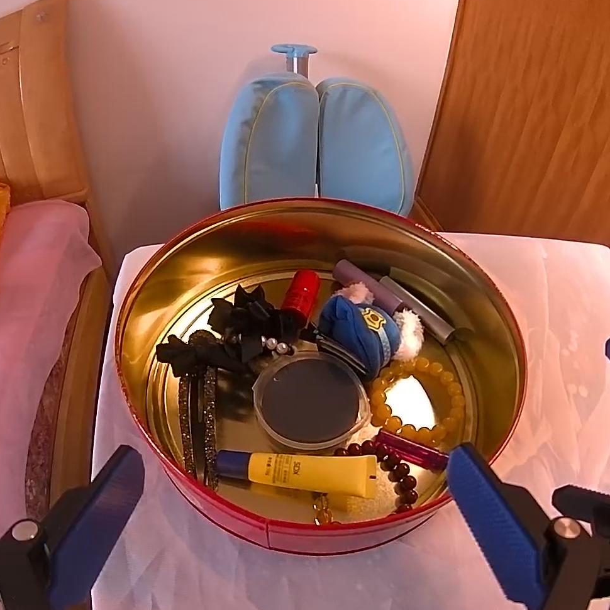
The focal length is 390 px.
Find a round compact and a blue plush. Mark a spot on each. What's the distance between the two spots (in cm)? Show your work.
Round compact: at (311, 403), depth ~ 25.9 cm
Blue plush: at (368, 327), depth ~ 26.3 cm
Gap across the image ~ 6.5 cm
Depth gap = 26.3 - 25.9 = 0.4 cm
Straight-line distance = sqrt(gap across the image**2 + depth gap**2) = sqrt(6.5**2 + 0.4**2) = 6.5 cm
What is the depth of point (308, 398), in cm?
26.1
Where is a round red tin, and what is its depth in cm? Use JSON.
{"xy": [336, 535], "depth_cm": 15.6}
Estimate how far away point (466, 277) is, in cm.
28.7
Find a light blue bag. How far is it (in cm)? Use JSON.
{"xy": [363, 146], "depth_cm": 73.9}
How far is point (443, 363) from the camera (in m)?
0.314
